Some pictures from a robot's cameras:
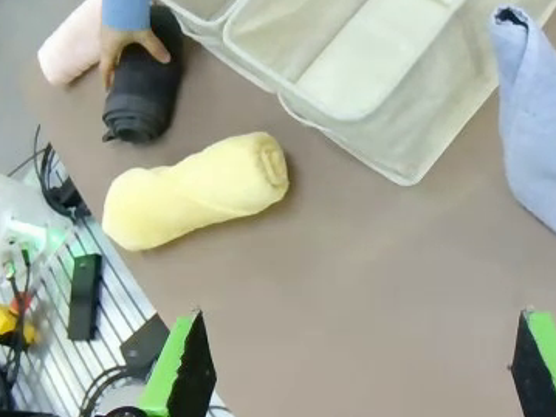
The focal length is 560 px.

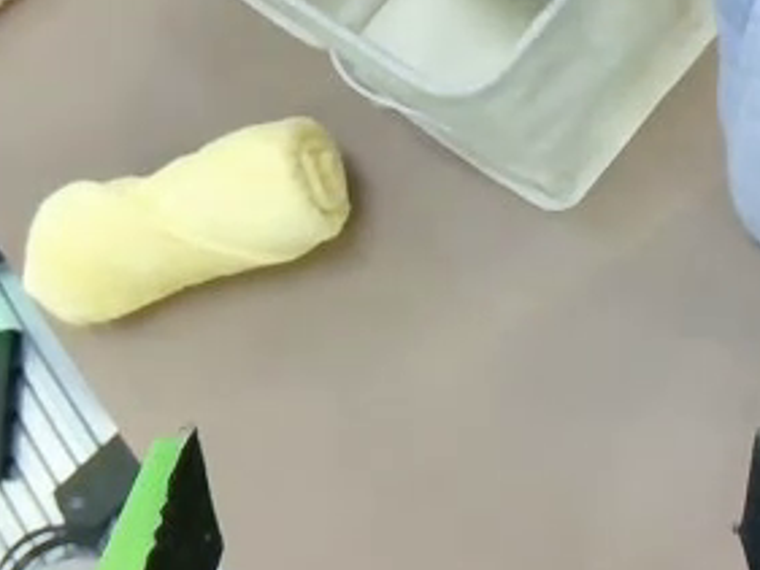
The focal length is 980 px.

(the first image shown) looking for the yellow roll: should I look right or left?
left

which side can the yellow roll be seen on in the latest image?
left

